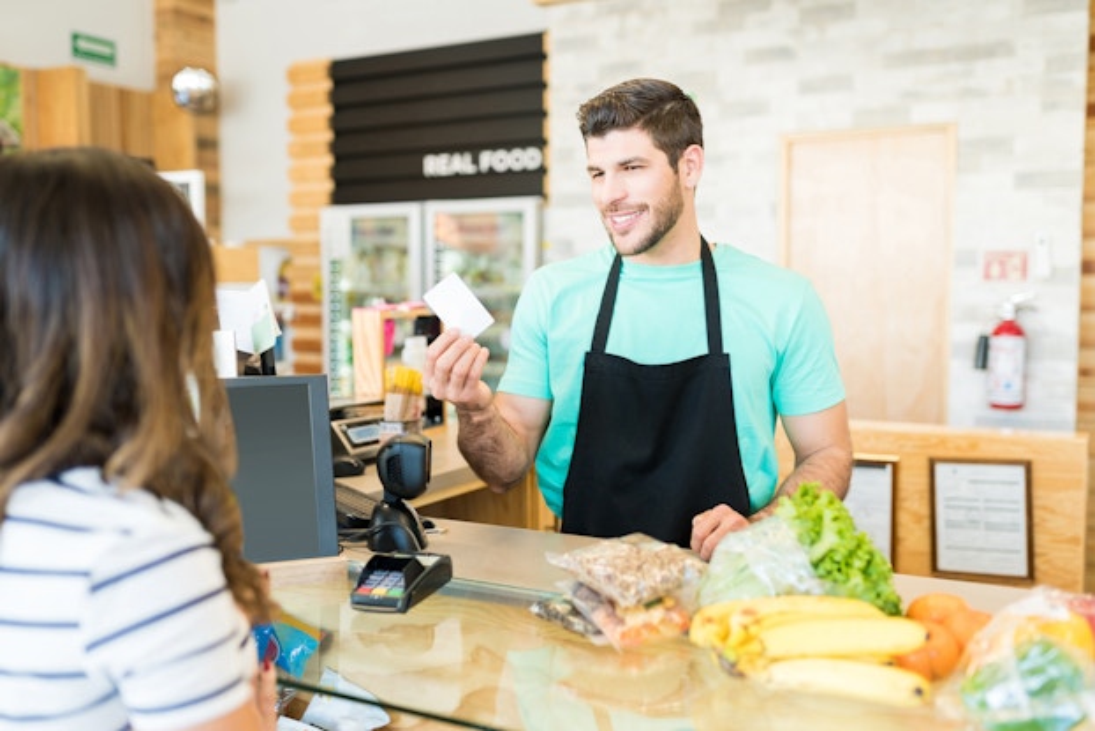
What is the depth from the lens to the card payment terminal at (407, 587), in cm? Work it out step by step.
Edges: (355, 581), (449, 581)
Real size parallel to the image plane ~ 14.0 cm
Size in pixels = 449 - 355 = 94 px
Focal length ~ 1040 px
Depth = focal length * real size / size in pixels = 1040 * 14.0 / 94 = 154.9 cm
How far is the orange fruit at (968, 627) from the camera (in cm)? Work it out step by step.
Edges: (989, 614), (960, 646)
Real size parallel to the image plane ~ 4.9 cm
Size in pixels = sqrt((989 - 960)**2 + (646 - 614)**2) = 43 px
Depth = focal length * real size / size in pixels = 1040 * 4.9 / 43 = 118.5 cm
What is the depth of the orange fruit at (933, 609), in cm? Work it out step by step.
Edges: (907, 607), (970, 607)
Real size parallel to the image plane ~ 7.5 cm
Size in pixels = 970 - 907 = 63 px
Depth = focal length * real size / size in pixels = 1040 * 7.5 / 63 = 123.8 cm
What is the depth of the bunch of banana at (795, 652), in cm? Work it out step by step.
Edges: (691, 641), (920, 674)
Real size parallel to the image plane ~ 24.8 cm
Size in pixels = sqrt((920 - 691)**2 + (674 - 641)**2) = 231 px
Depth = focal length * real size / size in pixels = 1040 * 24.8 / 231 = 111.7 cm
